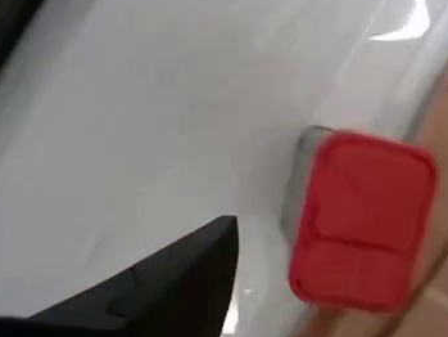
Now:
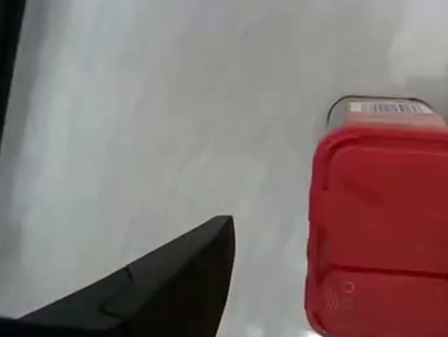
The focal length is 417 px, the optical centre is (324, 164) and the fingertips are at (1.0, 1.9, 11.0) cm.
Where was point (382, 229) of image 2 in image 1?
[361, 209]
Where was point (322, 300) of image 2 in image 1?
[306, 265]
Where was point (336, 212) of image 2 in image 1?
[330, 194]
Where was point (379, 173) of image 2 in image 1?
[363, 165]
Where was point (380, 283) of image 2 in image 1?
[354, 251]
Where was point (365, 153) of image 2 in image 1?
[355, 152]
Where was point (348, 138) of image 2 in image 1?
[345, 140]
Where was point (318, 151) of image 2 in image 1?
[321, 146]
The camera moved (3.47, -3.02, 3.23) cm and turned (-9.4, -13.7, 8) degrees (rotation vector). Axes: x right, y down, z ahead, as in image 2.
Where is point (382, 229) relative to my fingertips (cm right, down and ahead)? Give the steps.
Match in image 1: (361, 209)
Lens distortion: small
With the camera's turn undone = (361, 209) rotated by (9.4, 13.7, -8) degrees = (467, 128)
Parallax in y = 128 - 229 = -101 px
Pixels from centre = 128 - 164 = -36 px
Depth = (focal length · move down - pixels from centre · move ahead) / parallax = (417 · (-3.02) - (-36) · 3.23) / (-101) = (-1259.34 - (-116.28)) / (-101) = -1143.06 / (-101) = 11.3 cm
Right of the camera = (x - centre x) · depth / focal length = (382 - 324) · 11.3 / 417 = 1.6 cm
Down from the camera = (y - centre y) · depth / focal length = (229 - 164) · 11.3 / 417 = 1.8 cm
From the fingertips = (right, down, depth) - fingertips = (1.6, 1.8, 11.3) - (1.0, 1.9, 11.0) = (0.6, -0.1, 0.3) cm
If I closed now, would that point be between the fingertips? yes
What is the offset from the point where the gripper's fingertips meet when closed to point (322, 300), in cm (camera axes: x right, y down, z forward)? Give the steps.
Match in image 1: (306, 265)
Lens distortion: small
With the camera's turn undone = (306, 265) rotated by (9.4, 13.7, -8) degrees = (415, 191)
Parallax in y = 191 - 300 = -109 px
Pixels from centre = 191 - 164 = 27 px
Depth = (focal length · move down - pixels from centre · move ahead) / parallax = (417 · (-3.02) - 27 · 3.23) / (-109) = (-1259.34 - 87.21) / (-109) = -1346.55 / (-109) = 12.4 cm
Right of the camera = (x - centre x) · depth / focal length = (322 - 324) · 12.4 / 417 = -0.1 cm
Down from the camera = (y - centre y) · depth / focal length = (300 - 164) · 12.4 / 417 = 4.0 cm
From the fingertips = (right, down, depth) - fingertips = (-0.1, 4.0, 12.4) - (1.0, 1.9, 11.0) = (-1.1, 2.1, 1.4) cm
If I closed now, would that point be between the fingertips? no
